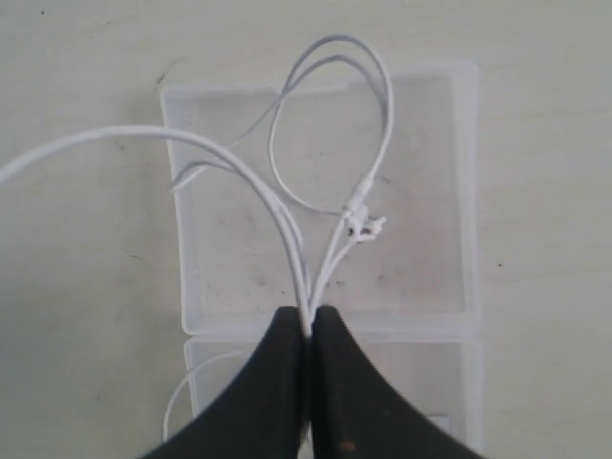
In camera coordinates, the case seen at (430, 143) has a depth of 19cm.
The segment joining the spot at pixel (389, 184) and the case seen at (430, 143) has a length of 2cm.
From the spot at pixel (432, 104) to the spot at pixel (490, 215) it is 5cm.
The camera depth at the spot at pixel (433, 265) is 19cm.
Measured in 3D, the distance from the spot at pixel (168, 230) to the spot at pixel (475, 278) is 13cm.
The camera sees the spot at pixel (389, 184) at a depth of 19cm.
